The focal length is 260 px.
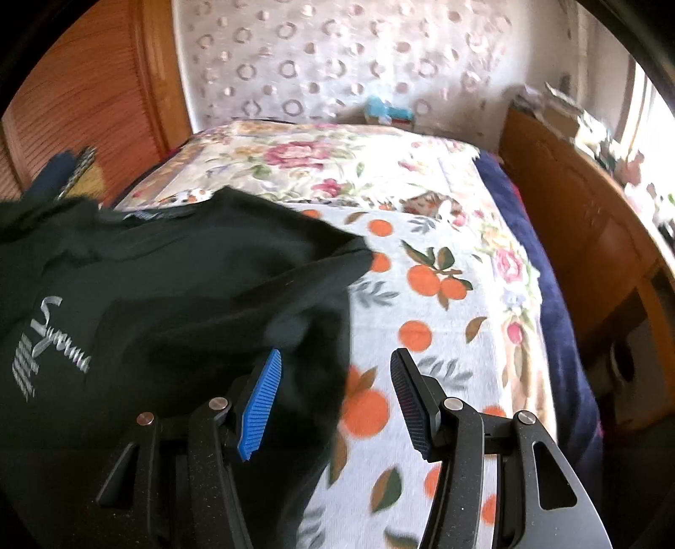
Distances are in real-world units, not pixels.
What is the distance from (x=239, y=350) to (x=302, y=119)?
1.87 m

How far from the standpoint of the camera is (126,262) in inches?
6.14

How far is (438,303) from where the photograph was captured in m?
0.16

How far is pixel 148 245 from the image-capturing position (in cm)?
16.4

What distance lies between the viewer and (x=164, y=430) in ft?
0.20

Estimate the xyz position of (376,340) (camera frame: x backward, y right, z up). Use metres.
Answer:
(-0.148, 0.024, -0.030)

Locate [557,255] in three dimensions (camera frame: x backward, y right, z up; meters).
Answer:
(-0.968, 1.127, 0.168)

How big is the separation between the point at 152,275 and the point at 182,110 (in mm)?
2099

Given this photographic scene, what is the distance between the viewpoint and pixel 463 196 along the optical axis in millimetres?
681

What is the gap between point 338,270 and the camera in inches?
5.70

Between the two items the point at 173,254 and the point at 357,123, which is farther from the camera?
the point at 357,123

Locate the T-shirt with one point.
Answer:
(177, 296)

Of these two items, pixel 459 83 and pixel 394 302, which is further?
pixel 459 83

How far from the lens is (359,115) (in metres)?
1.49

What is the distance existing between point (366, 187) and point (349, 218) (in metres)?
0.53

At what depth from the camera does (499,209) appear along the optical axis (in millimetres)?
663

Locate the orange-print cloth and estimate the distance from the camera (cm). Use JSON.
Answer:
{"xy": [430, 304], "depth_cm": 16.2}

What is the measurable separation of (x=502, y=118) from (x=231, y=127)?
1.76 metres

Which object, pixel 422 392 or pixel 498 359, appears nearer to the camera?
pixel 422 392
